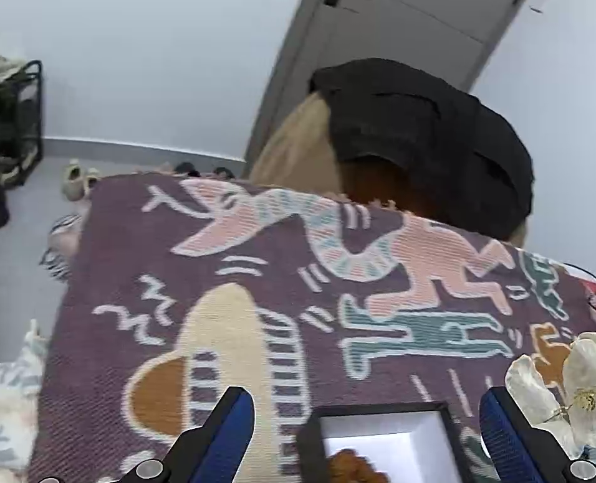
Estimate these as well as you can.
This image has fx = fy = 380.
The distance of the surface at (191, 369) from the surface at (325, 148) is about 41.7 centimetres.
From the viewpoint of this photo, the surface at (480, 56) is 149.7 centimetres away.
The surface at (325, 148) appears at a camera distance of 59.1 centimetres.
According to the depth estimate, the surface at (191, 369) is 27.3 centimetres from the camera.
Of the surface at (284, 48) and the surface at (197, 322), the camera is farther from the surface at (284, 48).
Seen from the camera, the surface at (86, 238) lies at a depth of 32.3 centimetres.
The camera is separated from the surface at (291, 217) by 42.9 centimetres.
